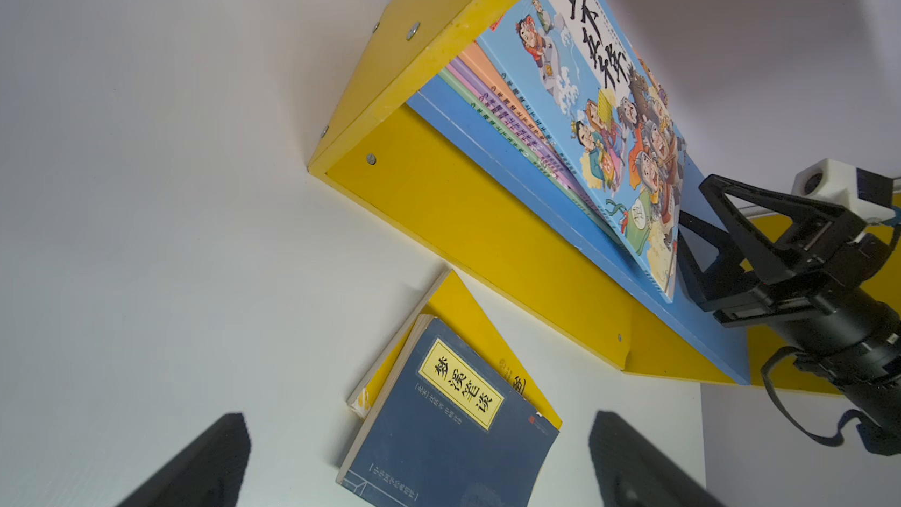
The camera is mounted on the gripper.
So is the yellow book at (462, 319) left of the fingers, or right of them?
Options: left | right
right
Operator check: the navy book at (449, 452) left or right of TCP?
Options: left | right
right
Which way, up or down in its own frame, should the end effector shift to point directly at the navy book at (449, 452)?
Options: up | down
down
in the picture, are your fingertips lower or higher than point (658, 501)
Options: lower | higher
higher
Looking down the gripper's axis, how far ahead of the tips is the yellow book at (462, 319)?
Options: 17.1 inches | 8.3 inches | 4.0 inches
8.3 inches
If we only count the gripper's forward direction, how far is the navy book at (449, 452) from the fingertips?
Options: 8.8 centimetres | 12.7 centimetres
12.7 centimetres
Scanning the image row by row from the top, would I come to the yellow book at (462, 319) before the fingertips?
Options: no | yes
yes
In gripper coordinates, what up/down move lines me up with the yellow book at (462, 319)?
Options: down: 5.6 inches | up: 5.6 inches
down: 5.6 inches
